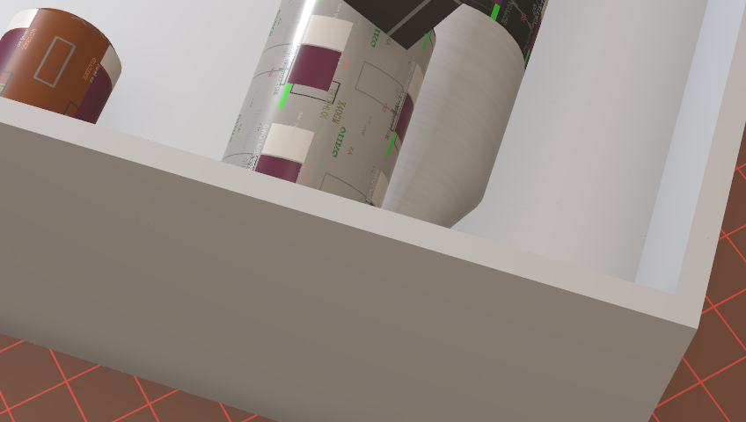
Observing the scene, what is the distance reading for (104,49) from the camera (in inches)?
29.16

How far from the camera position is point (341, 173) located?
1.974ft

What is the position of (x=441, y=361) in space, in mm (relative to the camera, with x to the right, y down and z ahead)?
(28, 61, 575)

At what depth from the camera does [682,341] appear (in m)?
0.495

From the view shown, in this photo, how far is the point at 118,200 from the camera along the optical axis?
0.542 metres

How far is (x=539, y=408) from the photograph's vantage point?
0.583m

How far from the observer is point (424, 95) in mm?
685

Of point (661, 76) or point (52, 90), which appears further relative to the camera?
point (661, 76)

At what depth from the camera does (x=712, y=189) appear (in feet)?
1.679

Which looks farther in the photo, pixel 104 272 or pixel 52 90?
pixel 52 90

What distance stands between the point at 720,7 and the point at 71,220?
337 millimetres

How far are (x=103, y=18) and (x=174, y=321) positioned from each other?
251 mm

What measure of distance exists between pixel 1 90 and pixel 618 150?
1.078 feet

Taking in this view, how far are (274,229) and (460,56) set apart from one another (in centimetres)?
21.1

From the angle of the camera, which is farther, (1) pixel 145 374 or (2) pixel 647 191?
(2) pixel 647 191

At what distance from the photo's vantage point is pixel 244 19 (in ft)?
2.667

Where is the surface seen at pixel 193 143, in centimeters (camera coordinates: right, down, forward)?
(-9.8, -3.7, 77.1)
